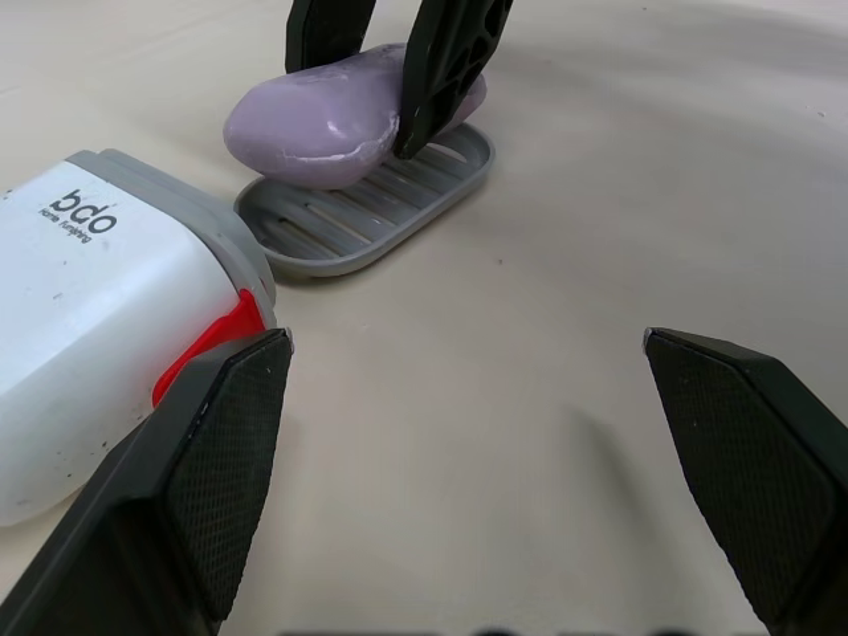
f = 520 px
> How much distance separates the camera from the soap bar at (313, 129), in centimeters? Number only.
13.3
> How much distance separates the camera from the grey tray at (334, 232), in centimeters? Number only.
16.4
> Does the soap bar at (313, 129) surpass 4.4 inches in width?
No
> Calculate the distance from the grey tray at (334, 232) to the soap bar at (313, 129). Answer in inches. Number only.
1.5
